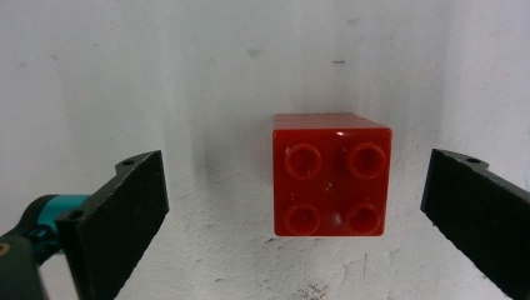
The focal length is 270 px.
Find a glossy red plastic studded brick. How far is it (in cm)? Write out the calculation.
Location: (331, 146)
Edges: (274, 175), (388, 175)
Span in pixels = 388 - 274 = 114 px
Actual span ≈ 3.0 cm
Depth = focal length × actual span / span in pixels = 270 × 3.0 / 114 = 7.1 cm
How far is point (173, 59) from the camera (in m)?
0.107
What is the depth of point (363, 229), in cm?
7.3
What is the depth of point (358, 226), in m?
0.073
